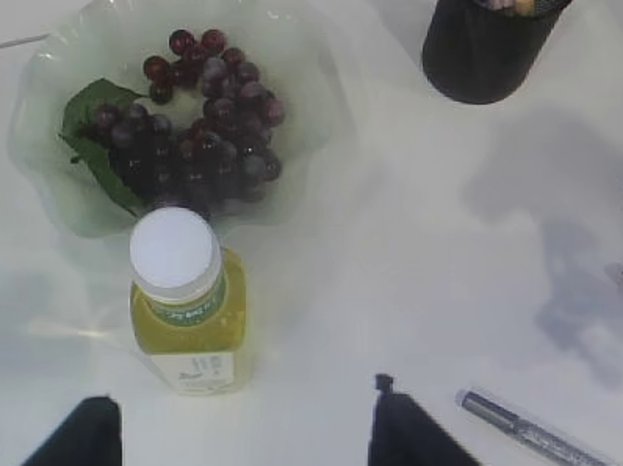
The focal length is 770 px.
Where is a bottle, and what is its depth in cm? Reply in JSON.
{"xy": [188, 290], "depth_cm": 33.2}
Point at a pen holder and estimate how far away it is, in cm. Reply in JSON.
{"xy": [481, 50], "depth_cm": 52.3}
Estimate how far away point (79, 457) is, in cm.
9.6
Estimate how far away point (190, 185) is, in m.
0.51
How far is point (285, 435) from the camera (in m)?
0.50
